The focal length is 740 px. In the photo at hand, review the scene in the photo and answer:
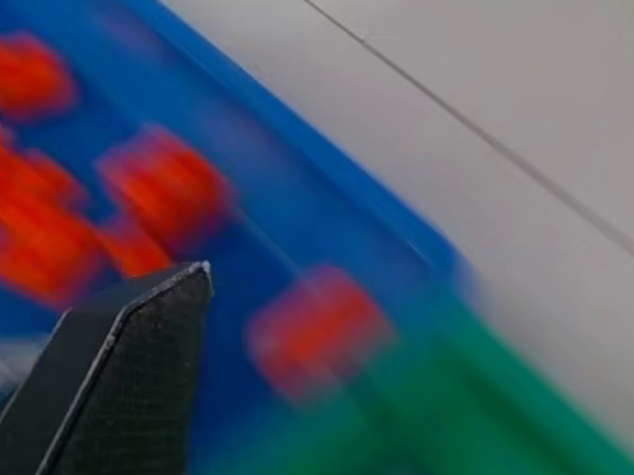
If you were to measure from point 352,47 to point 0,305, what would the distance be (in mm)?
198

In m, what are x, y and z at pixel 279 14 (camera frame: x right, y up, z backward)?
(-0.018, 0.110, -0.365)

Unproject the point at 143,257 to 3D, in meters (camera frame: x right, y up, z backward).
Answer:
(-0.059, -0.007, -0.253)

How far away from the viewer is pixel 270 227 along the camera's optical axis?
260 millimetres

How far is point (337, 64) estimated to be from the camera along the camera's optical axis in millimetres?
342

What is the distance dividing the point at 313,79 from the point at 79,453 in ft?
0.925

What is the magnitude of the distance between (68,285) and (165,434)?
0.177 m

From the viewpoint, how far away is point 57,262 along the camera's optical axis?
0.252 meters

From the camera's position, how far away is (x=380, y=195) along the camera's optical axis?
0.845 feet

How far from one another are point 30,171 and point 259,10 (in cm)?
14.6

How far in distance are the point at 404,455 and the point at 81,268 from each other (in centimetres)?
12.3

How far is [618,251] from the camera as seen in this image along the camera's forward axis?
0.924ft

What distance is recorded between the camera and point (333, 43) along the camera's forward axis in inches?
13.94

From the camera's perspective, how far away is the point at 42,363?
0.235 feet

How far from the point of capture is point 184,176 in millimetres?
266

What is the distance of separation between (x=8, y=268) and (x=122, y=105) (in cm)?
8.6

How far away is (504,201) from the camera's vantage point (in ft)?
0.963

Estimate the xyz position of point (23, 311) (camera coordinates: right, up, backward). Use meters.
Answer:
(-0.094, -0.024, -0.241)
